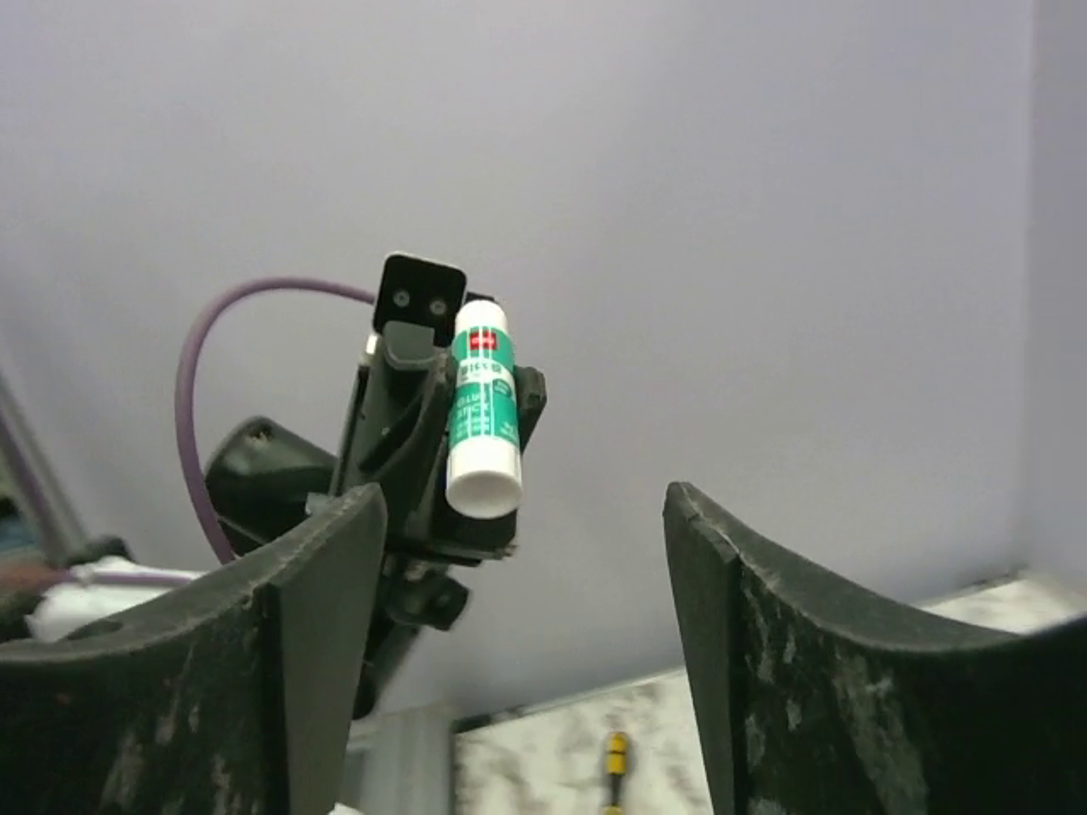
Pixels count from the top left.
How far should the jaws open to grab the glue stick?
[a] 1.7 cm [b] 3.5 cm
a
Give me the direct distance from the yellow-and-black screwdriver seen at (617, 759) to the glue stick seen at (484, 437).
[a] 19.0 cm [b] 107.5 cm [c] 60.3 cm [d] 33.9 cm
c
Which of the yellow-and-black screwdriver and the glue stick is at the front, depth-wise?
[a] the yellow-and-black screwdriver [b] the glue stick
b
